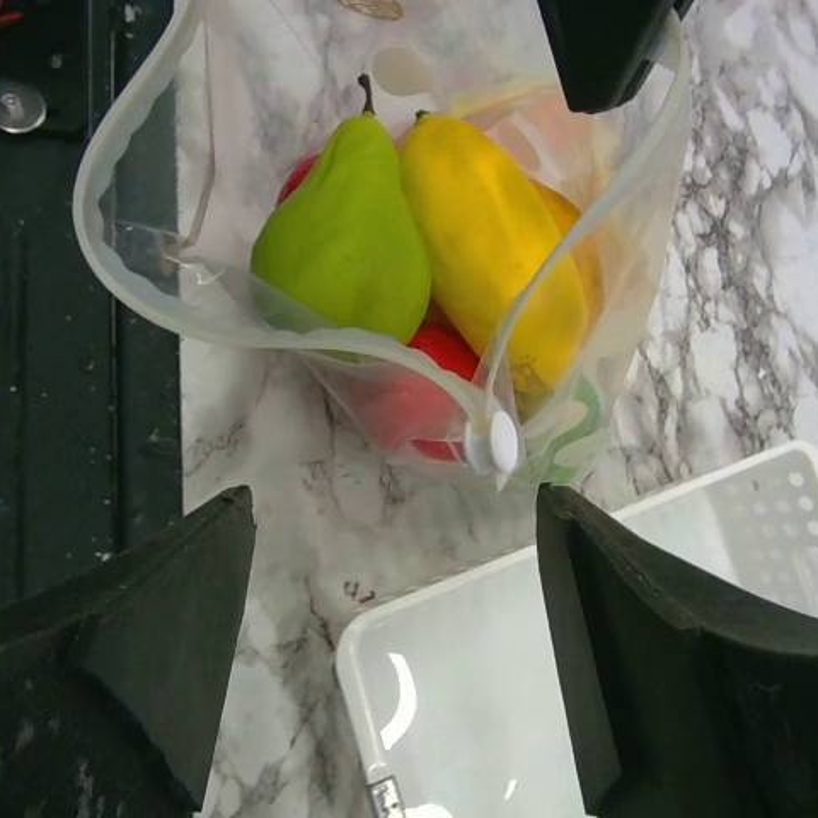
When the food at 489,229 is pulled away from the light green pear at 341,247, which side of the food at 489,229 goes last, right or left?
left

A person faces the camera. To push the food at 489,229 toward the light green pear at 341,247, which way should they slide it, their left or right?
right

